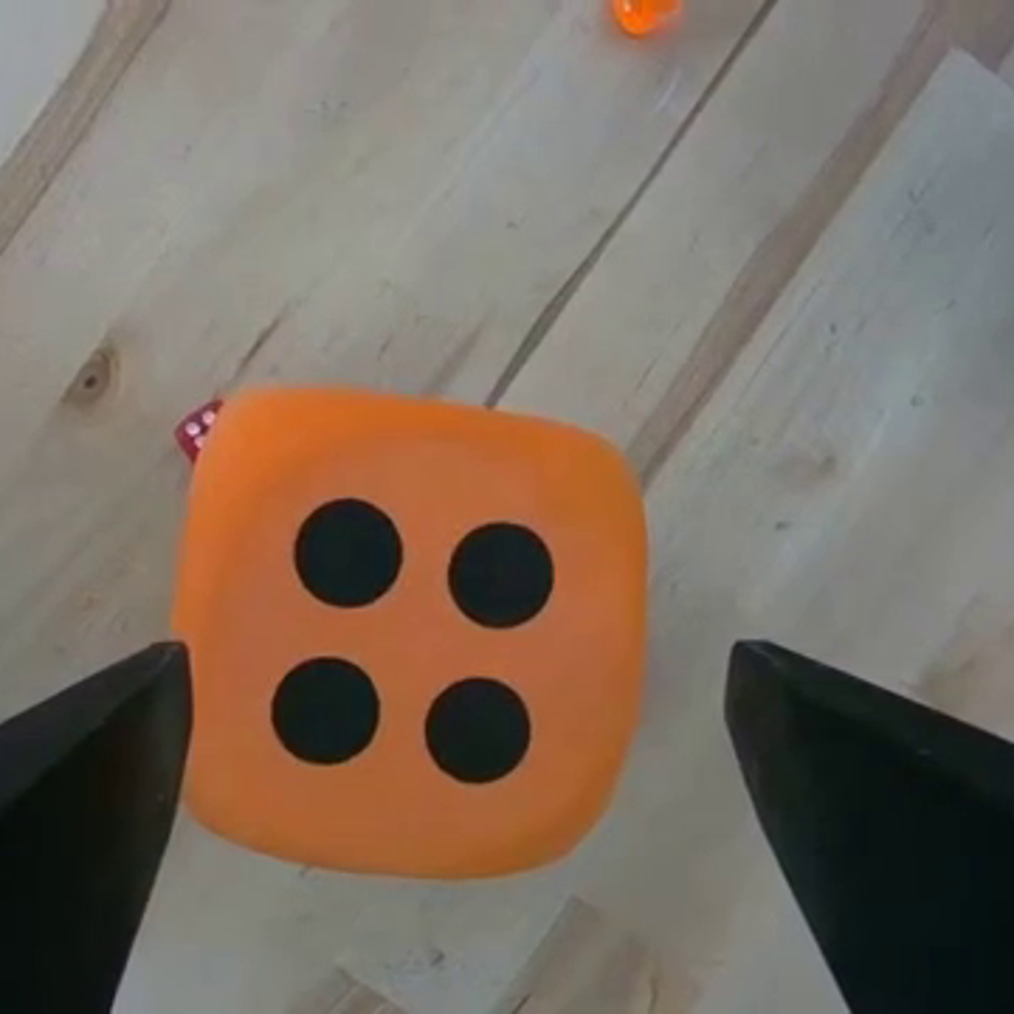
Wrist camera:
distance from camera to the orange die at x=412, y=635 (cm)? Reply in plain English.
The estimated depth of the orange die at x=412, y=635 from the camera is 14.6 cm.
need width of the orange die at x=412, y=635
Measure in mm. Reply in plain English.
The true width of the orange die at x=412, y=635 is 78 mm.
